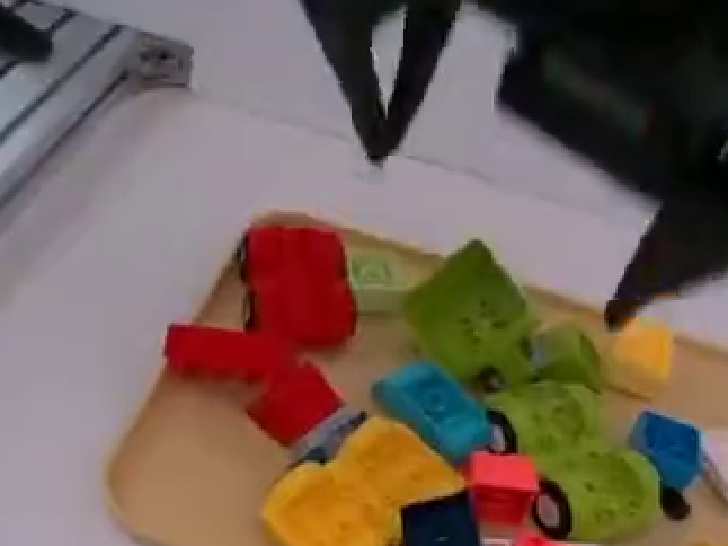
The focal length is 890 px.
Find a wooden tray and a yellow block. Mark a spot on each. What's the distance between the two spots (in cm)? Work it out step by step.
Wooden tray: pixel (192, 470), depth ~ 43.8 cm
Yellow block: pixel (643, 348), depth ~ 52.4 cm
Gap across the image ~ 26.6 cm
Depth gap = 52.4 - 43.8 = 8.6 cm
Distance = sqrt(gap across the image**2 + depth gap**2) = sqrt(26.6**2 + 8.6**2) = 28.0 cm
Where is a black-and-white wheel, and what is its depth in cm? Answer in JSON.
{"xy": [553, 515], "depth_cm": 43.3}
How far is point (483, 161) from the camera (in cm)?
67.2
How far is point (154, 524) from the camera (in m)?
0.414
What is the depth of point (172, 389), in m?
0.473
